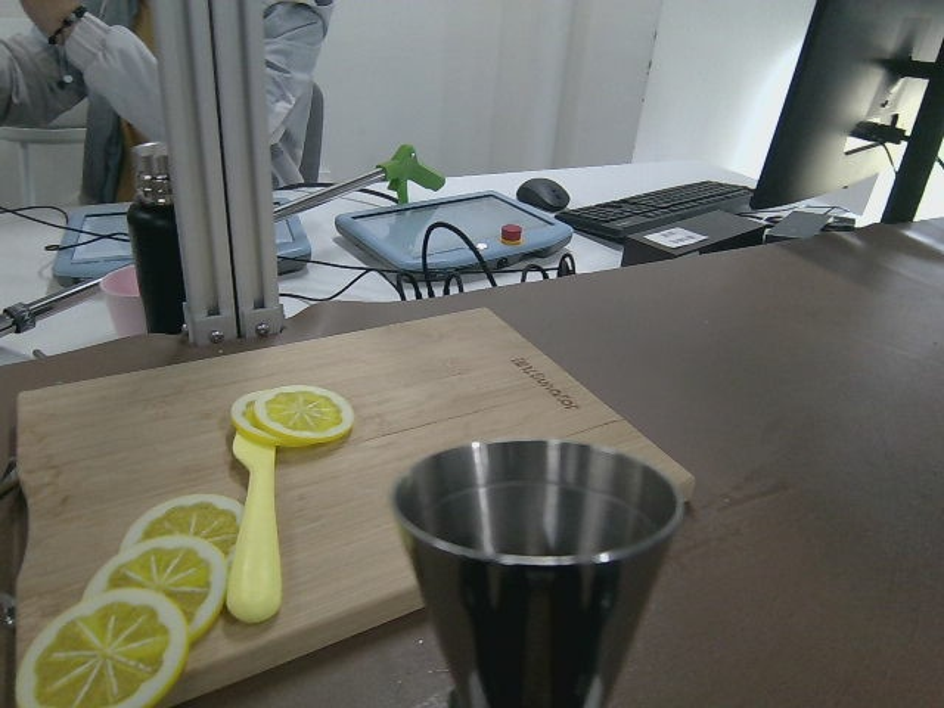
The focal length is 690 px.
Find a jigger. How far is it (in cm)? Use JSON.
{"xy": [536, 539], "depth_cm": 13.5}
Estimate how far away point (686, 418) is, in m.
0.47
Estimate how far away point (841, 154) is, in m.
0.90
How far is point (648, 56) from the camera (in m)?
2.12
